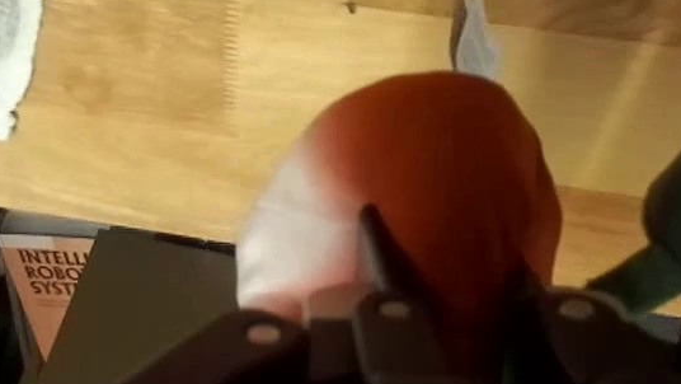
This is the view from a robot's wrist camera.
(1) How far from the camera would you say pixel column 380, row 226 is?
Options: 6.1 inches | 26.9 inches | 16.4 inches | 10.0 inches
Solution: 6.1 inches
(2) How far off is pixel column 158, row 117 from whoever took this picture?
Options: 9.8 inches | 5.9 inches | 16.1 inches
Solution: 16.1 inches
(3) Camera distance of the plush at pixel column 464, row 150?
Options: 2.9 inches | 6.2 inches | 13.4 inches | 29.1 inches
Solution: 6.2 inches
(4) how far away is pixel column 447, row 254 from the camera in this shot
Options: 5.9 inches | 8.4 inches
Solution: 5.9 inches
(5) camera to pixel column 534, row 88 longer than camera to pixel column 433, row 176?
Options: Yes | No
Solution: Yes
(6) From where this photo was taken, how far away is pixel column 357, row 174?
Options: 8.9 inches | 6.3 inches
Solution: 6.3 inches
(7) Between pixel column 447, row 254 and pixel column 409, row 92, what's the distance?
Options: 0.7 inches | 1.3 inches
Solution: 1.3 inches
